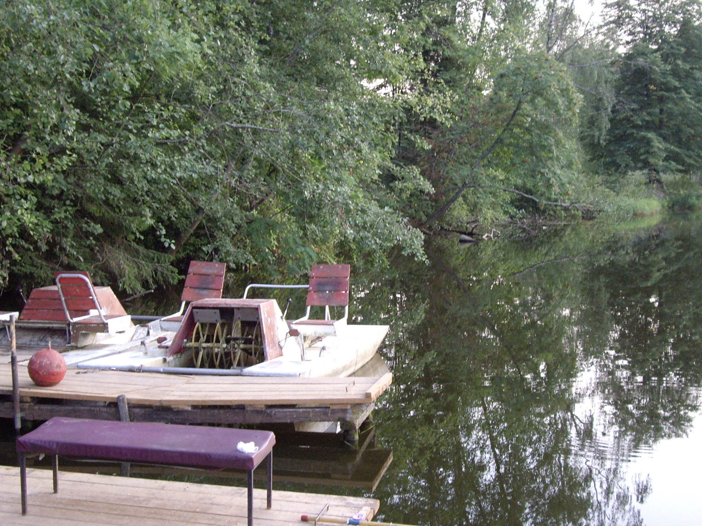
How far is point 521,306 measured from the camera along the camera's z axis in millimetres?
16071

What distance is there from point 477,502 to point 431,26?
882 inches

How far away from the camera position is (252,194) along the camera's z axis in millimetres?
16138

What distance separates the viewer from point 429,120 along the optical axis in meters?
30.4

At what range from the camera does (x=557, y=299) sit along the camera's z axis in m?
16.8

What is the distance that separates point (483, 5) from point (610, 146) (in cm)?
2021

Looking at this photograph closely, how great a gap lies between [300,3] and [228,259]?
6.04 m

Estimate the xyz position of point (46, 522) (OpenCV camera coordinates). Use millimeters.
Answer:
(-1984, 1692, 5088)

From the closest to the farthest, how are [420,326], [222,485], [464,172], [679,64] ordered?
[222,485] < [420,326] < [464,172] < [679,64]

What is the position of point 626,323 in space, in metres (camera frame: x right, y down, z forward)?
(5.20, 1.14, 14.14)

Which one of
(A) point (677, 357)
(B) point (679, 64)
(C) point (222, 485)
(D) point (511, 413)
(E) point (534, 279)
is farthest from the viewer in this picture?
(B) point (679, 64)

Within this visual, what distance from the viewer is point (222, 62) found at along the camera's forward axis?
14140 millimetres

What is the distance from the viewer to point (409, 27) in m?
19.2

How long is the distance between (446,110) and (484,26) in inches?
144

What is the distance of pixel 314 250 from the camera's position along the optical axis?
18225 millimetres

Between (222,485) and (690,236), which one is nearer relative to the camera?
(222,485)

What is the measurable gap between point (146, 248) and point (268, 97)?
5392mm

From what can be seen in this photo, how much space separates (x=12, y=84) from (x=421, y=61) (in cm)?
1142

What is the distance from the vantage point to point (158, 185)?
1345 centimetres

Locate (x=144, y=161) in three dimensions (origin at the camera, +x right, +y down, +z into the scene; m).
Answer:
(-3.27, -1.62, 12.27)

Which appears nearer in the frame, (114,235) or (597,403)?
(597,403)

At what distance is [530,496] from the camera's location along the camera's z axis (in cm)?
673
